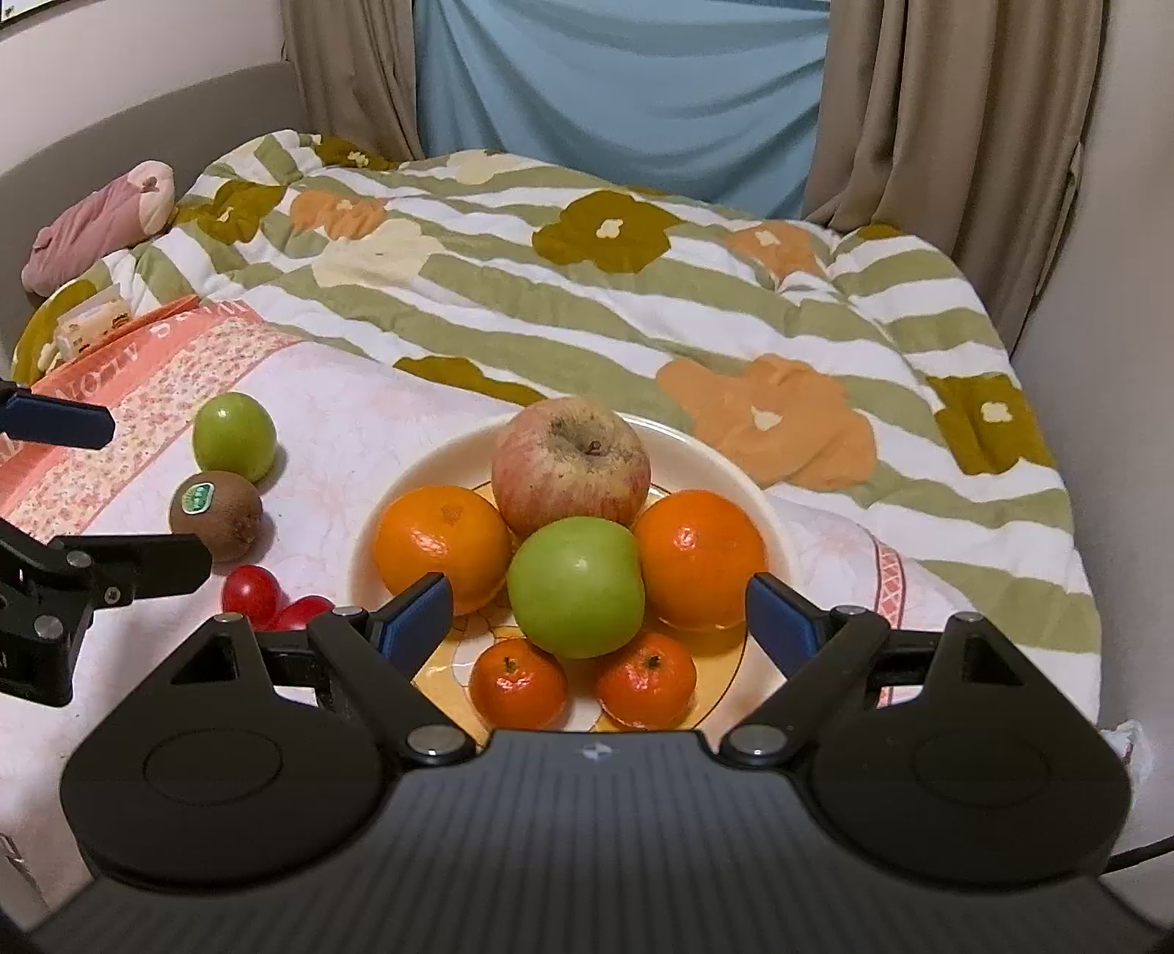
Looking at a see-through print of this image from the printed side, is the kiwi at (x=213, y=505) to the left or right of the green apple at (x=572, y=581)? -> left
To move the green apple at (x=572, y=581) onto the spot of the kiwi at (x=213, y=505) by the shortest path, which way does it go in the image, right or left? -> left
